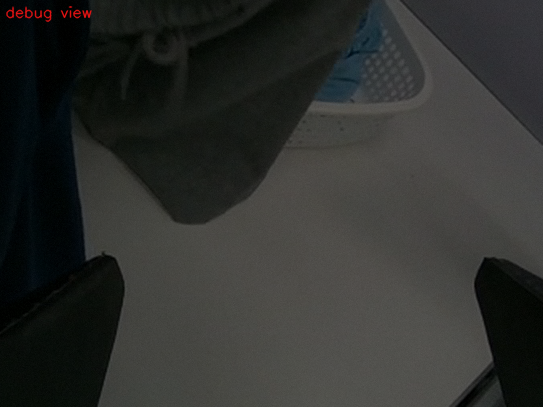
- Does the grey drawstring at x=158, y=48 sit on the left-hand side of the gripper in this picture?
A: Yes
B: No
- A
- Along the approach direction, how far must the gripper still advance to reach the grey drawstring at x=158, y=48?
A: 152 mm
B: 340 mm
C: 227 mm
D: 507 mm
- C
